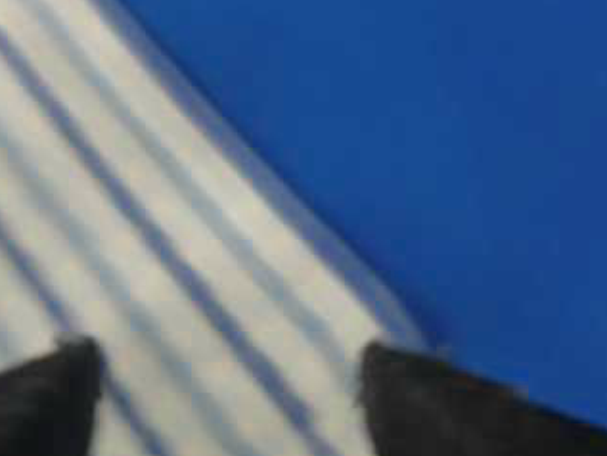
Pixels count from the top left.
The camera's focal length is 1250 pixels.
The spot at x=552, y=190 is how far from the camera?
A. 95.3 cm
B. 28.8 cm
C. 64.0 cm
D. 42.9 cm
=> B
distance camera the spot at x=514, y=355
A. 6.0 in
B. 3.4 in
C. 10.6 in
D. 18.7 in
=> C
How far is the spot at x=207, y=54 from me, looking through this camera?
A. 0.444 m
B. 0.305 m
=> B
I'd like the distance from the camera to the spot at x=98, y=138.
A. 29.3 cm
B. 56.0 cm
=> A
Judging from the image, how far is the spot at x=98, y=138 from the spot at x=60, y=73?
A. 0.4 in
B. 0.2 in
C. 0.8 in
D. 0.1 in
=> C
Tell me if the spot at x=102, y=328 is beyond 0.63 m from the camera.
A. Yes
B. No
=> B
